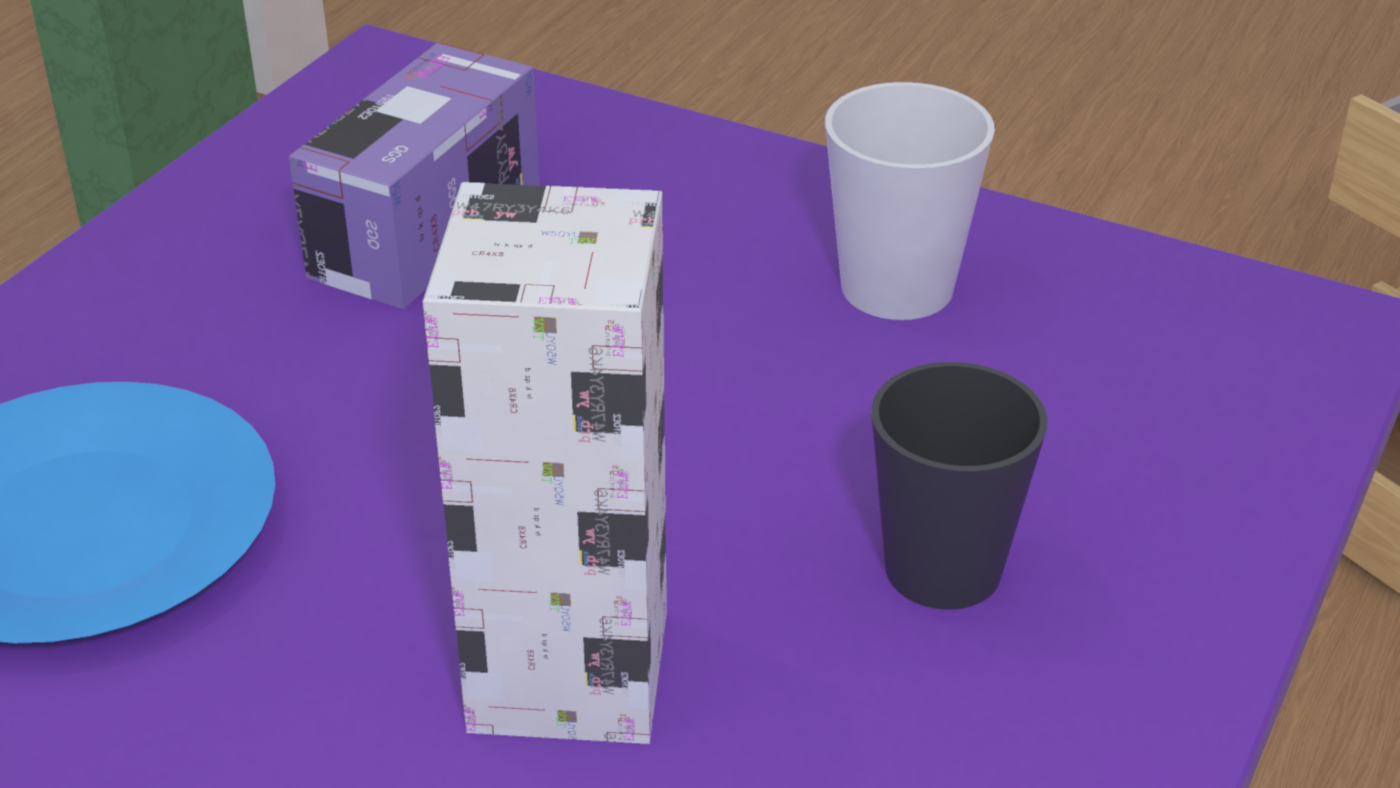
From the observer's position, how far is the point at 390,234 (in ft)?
3.194

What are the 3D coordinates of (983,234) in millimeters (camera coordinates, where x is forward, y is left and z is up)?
(1055, -149, 84)

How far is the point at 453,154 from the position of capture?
3.279 feet

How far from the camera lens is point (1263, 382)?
0.955 m

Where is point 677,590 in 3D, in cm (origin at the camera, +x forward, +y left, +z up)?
(84.1, 0.9, -8.2)

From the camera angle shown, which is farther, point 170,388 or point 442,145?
point 442,145

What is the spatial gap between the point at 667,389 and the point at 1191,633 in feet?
0.887

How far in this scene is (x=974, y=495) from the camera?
0.783 metres

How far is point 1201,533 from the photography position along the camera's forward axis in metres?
0.870

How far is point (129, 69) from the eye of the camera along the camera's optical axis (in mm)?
2115

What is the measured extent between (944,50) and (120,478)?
1877 millimetres

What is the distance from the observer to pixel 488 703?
0.766 m

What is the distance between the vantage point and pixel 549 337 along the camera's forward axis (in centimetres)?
65.7

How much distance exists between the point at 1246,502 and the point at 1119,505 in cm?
5.6

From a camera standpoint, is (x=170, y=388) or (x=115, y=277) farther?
(x=115, y=277)

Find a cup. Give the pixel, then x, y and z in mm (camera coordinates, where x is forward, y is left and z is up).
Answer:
(904, 204), at (943, -96, 89)

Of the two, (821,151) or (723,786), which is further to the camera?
(821,151)

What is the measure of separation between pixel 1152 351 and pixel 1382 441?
114 mm
